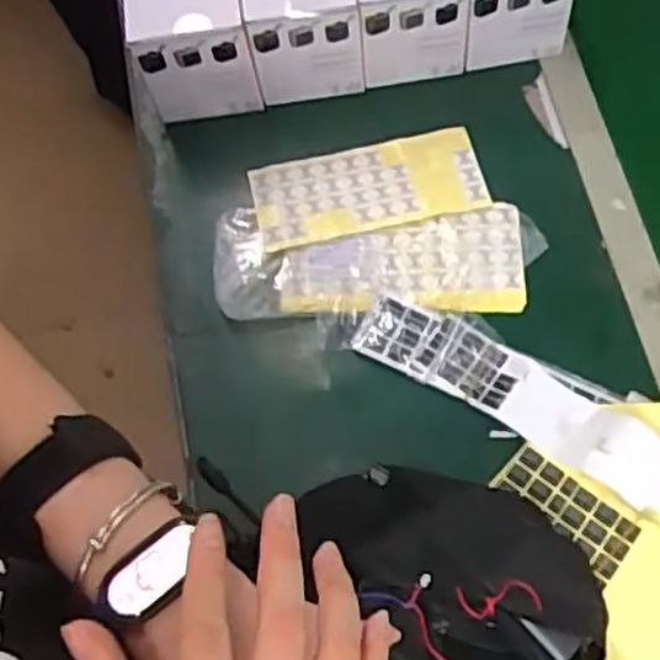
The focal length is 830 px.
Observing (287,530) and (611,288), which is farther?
(611,288)

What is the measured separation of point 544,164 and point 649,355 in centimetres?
21.7

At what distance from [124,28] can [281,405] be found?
1.135 ft

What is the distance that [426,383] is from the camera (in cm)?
70.5

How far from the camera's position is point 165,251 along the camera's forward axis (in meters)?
0.787

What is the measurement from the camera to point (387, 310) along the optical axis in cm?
73.0

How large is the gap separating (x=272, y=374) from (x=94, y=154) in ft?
4.284

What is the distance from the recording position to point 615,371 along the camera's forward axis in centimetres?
69.1

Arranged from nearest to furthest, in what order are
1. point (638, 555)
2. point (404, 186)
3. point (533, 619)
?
point (533, 619)
point (638, 555)
point (404, 186)

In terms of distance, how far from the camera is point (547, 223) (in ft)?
2.512

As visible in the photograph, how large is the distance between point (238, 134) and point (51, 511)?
557 mm

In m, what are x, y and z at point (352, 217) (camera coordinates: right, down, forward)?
(0.023, -0.104, 0.779)

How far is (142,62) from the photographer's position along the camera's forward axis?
767 millimetres

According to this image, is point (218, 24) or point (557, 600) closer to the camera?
point (557, 600)

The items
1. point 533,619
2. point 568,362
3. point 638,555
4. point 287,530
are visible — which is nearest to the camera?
point 287,530

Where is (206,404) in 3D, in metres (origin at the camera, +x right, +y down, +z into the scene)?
(-0.106, 0.065, 0.743)

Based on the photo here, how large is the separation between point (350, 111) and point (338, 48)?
0.072 metres

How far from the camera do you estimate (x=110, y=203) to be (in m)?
1.894

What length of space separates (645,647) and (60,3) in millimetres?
1398

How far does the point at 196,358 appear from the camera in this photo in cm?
74.2

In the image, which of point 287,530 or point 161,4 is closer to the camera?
point 287,530

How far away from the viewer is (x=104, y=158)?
1881mm

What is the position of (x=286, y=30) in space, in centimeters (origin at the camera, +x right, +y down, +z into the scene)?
(-3.7, -26.8, 76.0)
